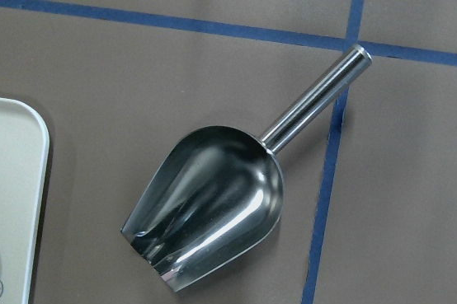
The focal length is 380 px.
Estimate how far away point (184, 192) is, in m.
0.281
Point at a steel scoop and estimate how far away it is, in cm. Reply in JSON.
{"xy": [209, 203], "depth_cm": 28.3}
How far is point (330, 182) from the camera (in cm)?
30.3
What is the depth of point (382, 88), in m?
0.297
